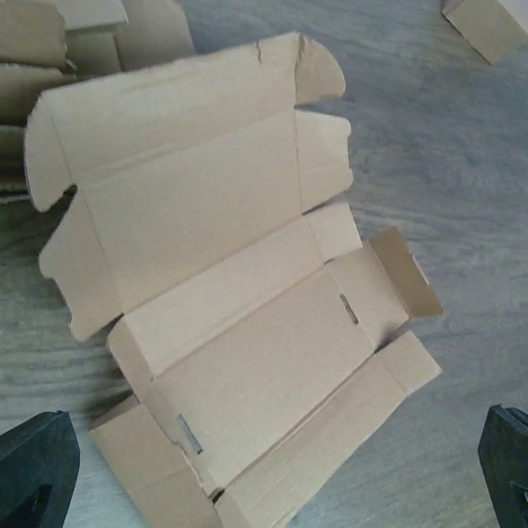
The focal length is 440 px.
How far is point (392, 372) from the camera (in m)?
0.393
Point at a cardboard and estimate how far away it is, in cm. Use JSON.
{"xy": [495, 27], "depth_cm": 58.4}
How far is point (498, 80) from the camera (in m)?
0.630
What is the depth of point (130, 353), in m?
0.279
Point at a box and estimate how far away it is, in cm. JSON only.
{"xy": [265, 354], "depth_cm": 34.7}
